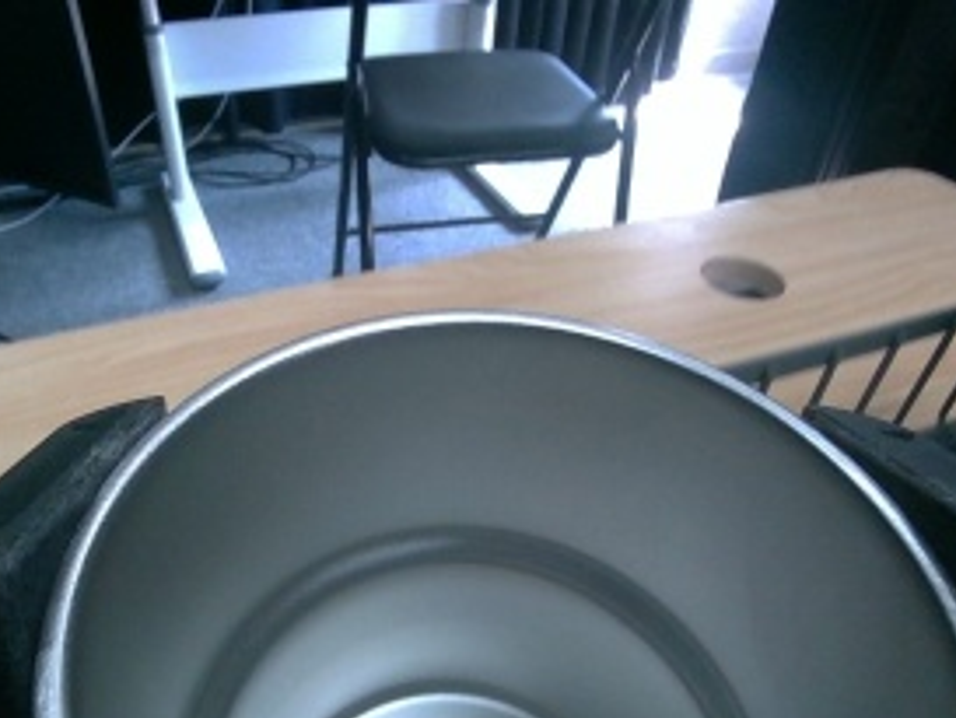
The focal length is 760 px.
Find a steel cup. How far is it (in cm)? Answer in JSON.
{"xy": [523, 597], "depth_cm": 9.3}
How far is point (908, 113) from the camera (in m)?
1.327
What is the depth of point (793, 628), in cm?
7.3
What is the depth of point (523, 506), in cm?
8.8
